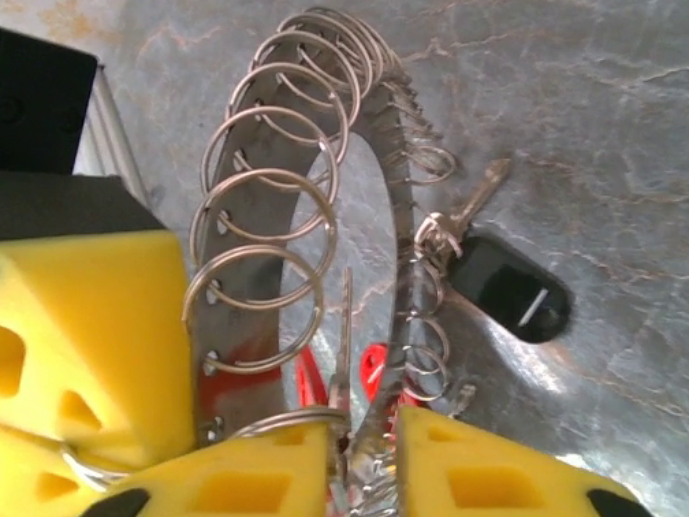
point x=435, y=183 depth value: 21.1 centimetres
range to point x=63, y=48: 12.1 centimetres
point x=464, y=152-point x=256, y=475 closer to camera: point x=256, y=475
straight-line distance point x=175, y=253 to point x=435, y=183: 13.6 centimetres
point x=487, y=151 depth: 19.3 centimetres
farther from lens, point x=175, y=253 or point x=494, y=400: point x=494, y=400
